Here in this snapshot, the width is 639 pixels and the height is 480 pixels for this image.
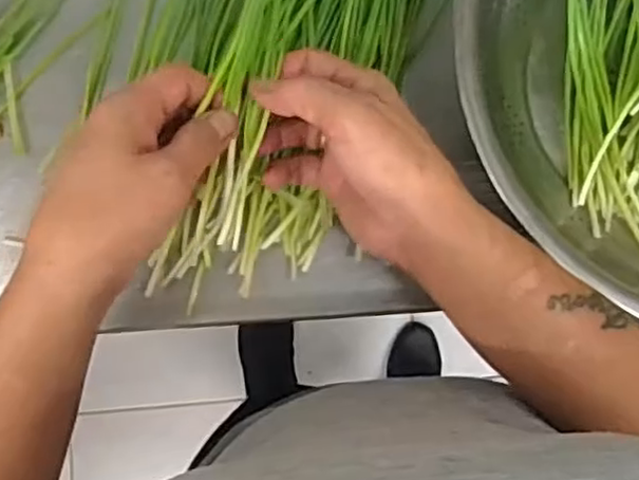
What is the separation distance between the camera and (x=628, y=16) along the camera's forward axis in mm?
415

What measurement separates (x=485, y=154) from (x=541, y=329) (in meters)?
0.089

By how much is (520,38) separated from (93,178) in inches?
10.78

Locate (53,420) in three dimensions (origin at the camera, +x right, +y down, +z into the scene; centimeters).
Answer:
(-11.3, 7.5, 31.8)

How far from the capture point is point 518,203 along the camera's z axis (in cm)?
35.0

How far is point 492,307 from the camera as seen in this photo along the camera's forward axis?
323mm

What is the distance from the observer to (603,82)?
0.420 meters

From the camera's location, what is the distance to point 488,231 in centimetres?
32.0

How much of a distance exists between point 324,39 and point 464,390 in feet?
0.704

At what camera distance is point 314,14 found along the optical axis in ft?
1.398

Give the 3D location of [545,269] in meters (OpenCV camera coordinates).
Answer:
(0.102, 0.012, 0.321)

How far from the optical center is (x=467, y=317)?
13.15 inches

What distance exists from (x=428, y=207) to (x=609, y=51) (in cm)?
20.1

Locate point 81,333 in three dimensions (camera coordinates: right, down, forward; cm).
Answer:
(-9.9, 3.8, 31.1)

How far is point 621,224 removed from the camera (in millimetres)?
427

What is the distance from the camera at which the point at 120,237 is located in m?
0.307
